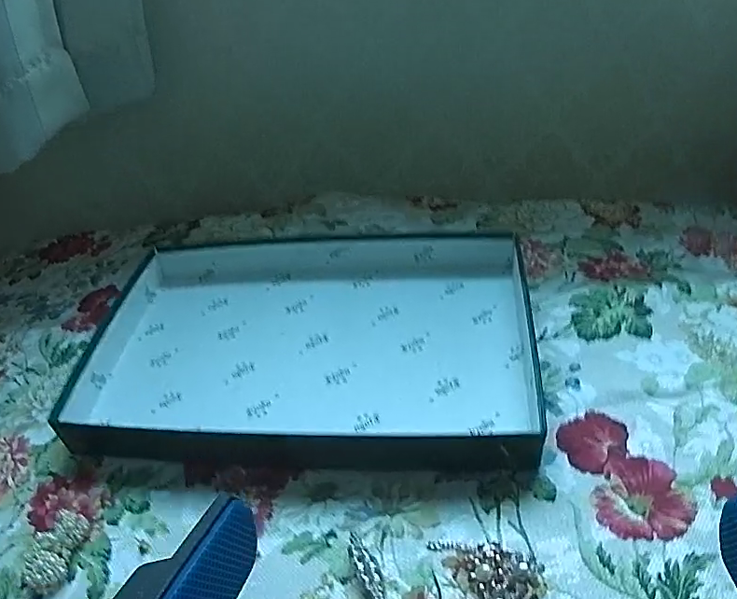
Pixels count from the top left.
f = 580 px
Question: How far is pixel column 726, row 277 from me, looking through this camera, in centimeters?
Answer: 44.9 centimeters.

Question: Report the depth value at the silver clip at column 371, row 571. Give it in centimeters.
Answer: 27.5 centimeters.

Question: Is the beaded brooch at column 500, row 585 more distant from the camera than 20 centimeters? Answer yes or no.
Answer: Yes.

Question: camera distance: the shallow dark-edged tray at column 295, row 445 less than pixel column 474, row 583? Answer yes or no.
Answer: No.

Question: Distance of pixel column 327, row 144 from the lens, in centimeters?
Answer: 66.1 centimeters.

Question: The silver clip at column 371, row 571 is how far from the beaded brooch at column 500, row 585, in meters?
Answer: 0.068 meters.

